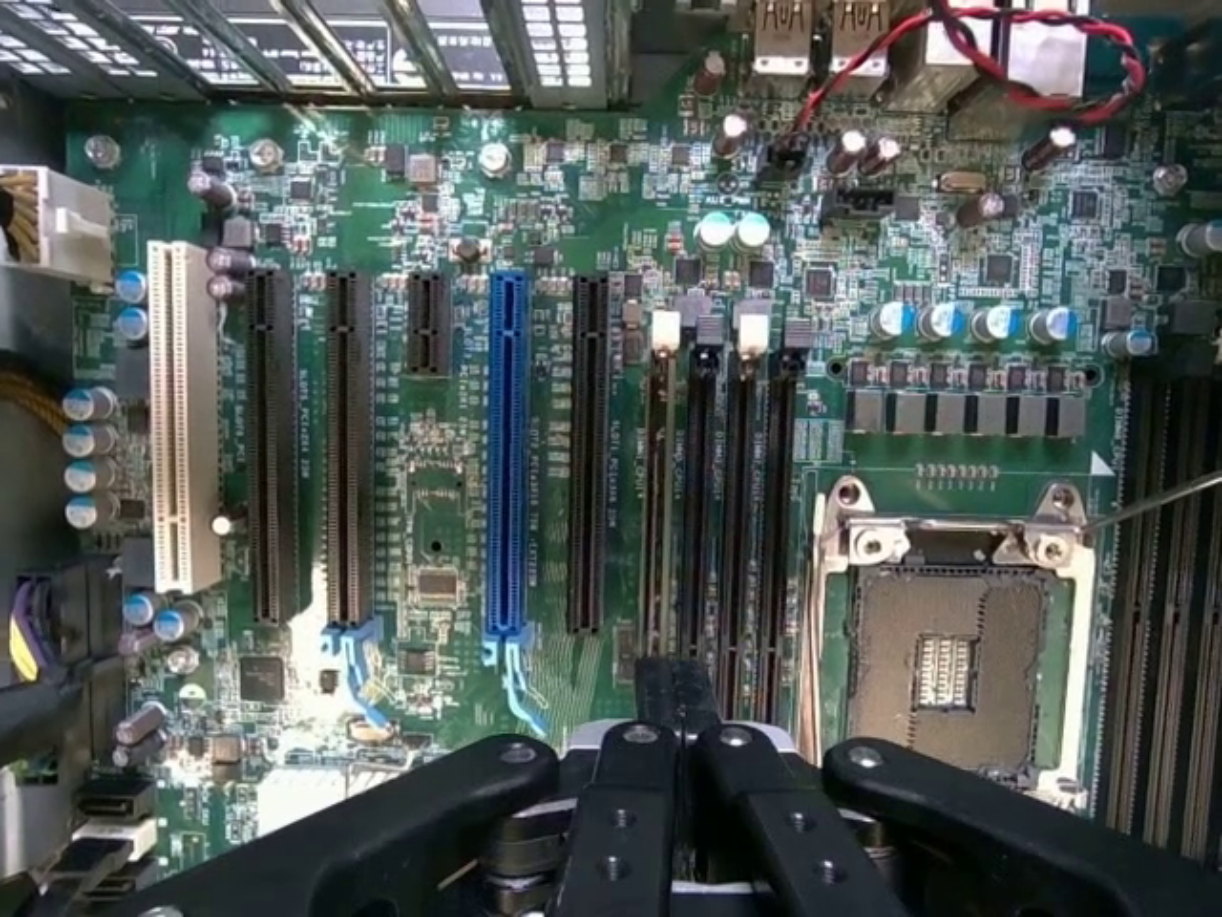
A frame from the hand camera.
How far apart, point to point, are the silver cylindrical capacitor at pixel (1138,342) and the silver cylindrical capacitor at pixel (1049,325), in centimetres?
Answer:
2.4
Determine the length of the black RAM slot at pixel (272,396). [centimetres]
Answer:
8.7
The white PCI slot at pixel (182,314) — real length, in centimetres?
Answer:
8.3
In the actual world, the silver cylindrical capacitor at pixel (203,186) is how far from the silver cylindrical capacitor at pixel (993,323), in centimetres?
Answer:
19.3
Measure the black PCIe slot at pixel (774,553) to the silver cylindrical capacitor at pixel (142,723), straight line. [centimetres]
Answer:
16.9
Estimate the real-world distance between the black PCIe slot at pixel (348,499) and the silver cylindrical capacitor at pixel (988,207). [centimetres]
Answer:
17.0
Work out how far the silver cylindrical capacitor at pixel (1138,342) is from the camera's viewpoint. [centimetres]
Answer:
18.4
